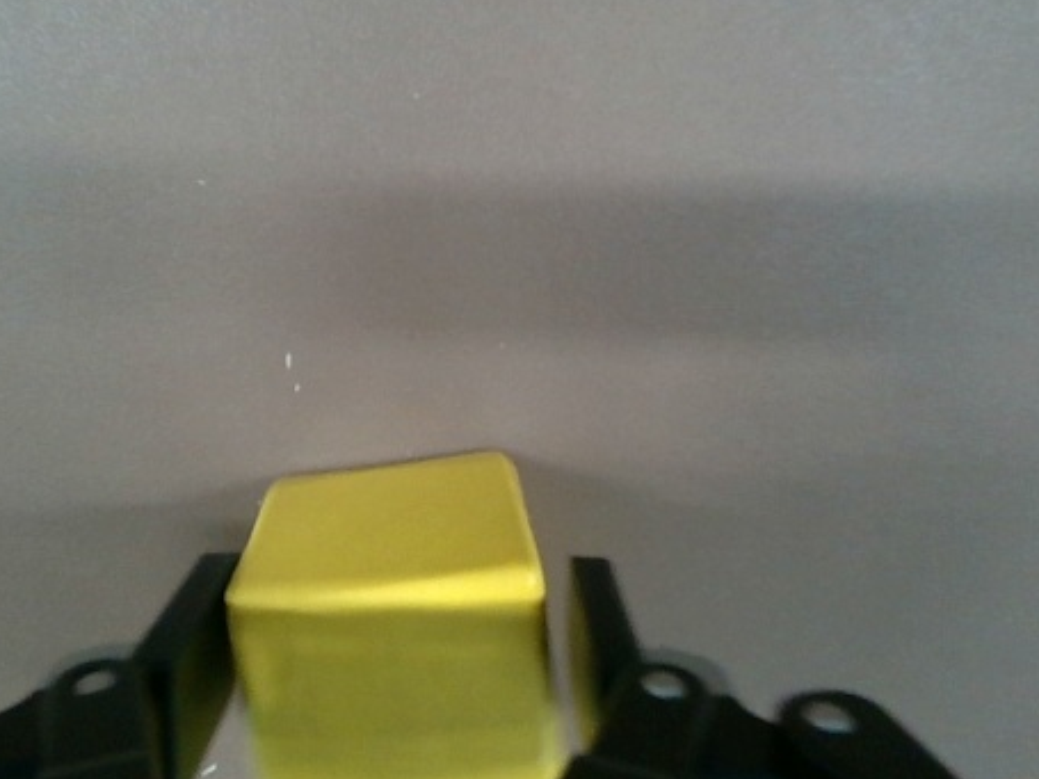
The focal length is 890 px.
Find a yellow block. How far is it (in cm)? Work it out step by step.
Position in the image: (391, 608)
Endpoints: (235, 675), (547, 633)
Apparent span = √((547 − 235)² + (675 − 633)²) = 315 px
True span ≈ 5.0 cm
Distance = focal length × true span / apparent span = 890 × 5.0 / 315 = 14.1 cm
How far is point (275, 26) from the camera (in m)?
0.162
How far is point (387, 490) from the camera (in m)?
0.170
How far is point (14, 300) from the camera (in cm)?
16.9
